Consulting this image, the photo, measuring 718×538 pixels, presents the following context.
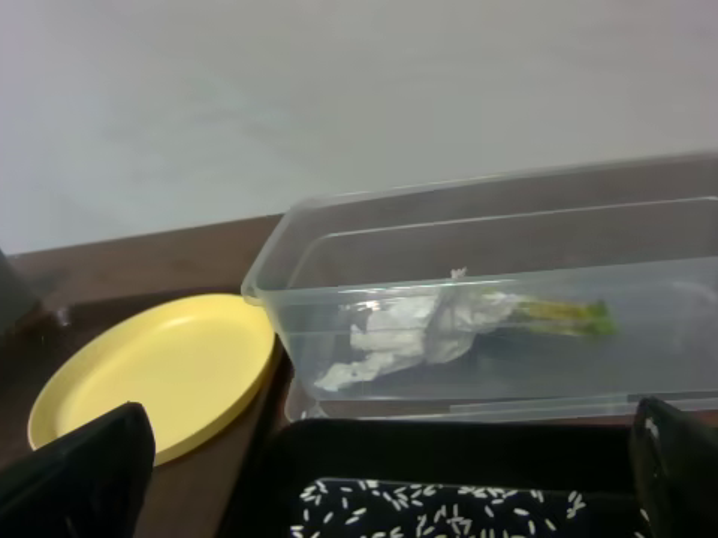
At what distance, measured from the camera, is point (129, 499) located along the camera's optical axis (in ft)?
0.30

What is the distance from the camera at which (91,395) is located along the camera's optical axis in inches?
15.55

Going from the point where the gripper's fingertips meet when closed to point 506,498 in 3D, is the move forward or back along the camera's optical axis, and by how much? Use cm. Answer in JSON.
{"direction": "forward", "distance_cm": 15.4}

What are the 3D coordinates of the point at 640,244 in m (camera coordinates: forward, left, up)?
(0.346, -0.208, 0.018)

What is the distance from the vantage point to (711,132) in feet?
1.71

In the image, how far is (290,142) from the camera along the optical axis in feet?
1.96

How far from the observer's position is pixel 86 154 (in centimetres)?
64.2

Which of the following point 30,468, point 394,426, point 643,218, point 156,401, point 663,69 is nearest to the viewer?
point 30,468

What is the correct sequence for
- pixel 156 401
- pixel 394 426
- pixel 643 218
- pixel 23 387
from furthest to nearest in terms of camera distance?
pixel 23 387 → pixel 156 401 → pixel 643 218 → pixel 394 426

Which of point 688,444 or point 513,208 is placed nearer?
point 688,444

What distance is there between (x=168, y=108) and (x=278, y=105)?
0.14 meters

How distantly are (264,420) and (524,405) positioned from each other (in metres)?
0.17

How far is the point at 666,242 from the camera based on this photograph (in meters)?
0.34

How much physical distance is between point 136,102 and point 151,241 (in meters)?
0.18

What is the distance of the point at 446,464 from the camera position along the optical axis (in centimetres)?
26.1

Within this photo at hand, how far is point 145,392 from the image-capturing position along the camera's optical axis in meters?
0.39

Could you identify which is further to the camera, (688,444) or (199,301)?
(199,301)

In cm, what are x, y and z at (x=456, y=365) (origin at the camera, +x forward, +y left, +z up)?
(29.7, -6.1, -5.9)

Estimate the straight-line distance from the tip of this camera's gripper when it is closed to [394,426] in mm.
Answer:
176

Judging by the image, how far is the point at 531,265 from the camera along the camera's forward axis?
371mm

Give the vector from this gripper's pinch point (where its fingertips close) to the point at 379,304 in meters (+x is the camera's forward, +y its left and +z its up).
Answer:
(0.183, -0.008, 0.014)

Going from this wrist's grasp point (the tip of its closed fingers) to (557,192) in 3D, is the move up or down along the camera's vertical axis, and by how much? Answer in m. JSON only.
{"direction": "up", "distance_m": 0.090}

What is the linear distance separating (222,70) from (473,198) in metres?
0.36

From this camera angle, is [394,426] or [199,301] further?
[199,301]

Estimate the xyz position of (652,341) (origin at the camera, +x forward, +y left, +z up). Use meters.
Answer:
(0.262, -0.164, -0.041)

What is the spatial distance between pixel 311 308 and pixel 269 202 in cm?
38.2

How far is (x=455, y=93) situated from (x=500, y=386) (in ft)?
1.19
